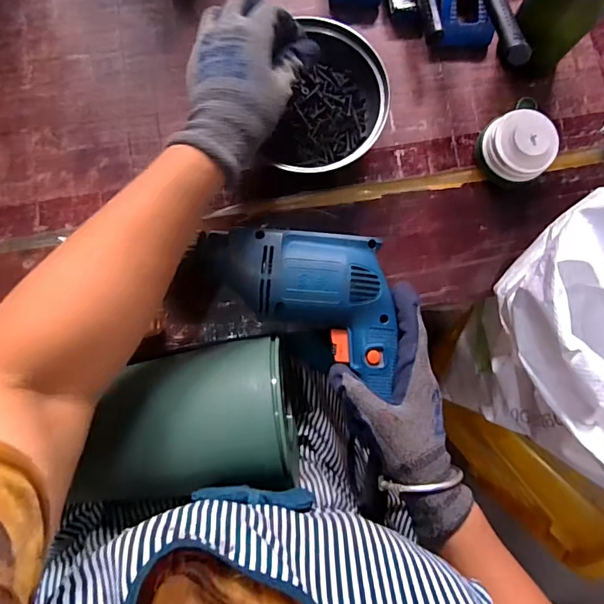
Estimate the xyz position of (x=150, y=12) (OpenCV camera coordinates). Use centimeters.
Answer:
(-16.6, -32.1, 46.6)

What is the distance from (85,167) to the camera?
45.6 centimetres

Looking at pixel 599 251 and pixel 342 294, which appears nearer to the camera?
pixel 599 251

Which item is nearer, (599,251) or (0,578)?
(0,578)

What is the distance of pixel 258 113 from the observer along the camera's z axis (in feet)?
1.027

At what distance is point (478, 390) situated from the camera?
0.575m

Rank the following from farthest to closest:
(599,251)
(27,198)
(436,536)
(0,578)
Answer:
(27,198)
(436,536)
(599,251)
(0,578)

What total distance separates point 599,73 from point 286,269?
42.3 centimetres

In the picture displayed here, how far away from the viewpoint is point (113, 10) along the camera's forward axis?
46.3cm

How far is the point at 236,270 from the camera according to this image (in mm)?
392

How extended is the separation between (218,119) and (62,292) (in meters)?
0.153

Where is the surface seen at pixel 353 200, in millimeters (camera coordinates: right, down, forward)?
(56, -109, 456)

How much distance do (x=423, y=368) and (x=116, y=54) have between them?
0.447 m

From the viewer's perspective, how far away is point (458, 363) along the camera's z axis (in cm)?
59.1

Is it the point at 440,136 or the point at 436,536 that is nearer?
the point at 436,536

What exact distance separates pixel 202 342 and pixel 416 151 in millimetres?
296

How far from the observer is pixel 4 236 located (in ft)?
1.497

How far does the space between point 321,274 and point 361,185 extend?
12.7 cm

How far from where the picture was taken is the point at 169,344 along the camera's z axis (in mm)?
446

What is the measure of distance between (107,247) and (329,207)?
23.4cm

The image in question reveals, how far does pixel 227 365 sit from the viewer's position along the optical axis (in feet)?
1.290

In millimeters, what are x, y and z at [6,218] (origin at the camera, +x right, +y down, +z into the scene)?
(-292, -87, 455)

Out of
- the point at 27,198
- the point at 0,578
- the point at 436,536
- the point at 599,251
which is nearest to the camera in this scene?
the point at 0,578
